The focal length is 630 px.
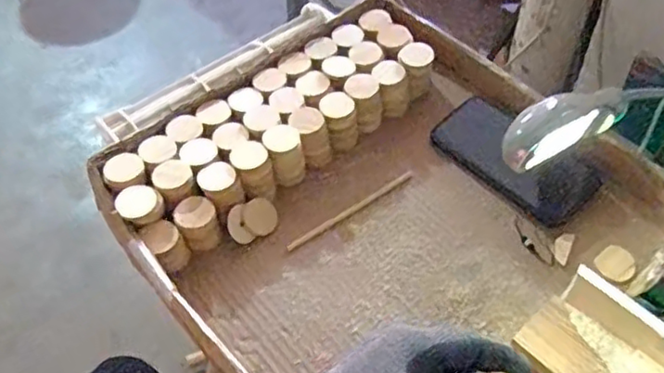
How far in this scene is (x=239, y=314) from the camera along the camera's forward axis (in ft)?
1.772

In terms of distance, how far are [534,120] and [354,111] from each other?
0.243 metres

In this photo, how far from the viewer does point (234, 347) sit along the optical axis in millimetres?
525

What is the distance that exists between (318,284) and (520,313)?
6.92 inches

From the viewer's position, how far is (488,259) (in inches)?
22.52

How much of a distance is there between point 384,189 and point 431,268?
9.6 cm

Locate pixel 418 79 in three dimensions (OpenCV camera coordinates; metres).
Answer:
(0.092, -0.113, 0.665)

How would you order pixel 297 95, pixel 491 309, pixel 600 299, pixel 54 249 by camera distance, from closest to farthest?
pixel 600 299, pixel 491 309, pixel 297 95, pixel 54 249

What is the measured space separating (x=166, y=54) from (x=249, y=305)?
4.489ft

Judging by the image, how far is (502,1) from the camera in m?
1.528

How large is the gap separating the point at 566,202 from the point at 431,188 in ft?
0.415

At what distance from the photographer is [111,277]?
128.4cm

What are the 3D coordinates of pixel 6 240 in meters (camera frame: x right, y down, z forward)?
(-0.691, 0.115, 1.331)

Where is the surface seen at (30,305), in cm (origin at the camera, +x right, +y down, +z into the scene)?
(-60.8, 24.0, 126.6)

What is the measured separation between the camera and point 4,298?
4.150ft

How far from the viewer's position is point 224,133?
625 mm

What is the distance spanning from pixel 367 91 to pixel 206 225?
21.2 centimetres

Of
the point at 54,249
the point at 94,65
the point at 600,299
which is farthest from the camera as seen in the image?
the point at 94,65

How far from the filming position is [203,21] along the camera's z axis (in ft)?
5.805

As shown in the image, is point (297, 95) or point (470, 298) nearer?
point (470, 298)

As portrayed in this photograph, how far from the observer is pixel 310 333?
534mm

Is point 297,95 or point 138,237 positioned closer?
point 138,237

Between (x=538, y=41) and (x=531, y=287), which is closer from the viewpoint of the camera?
(x=531, y=287)
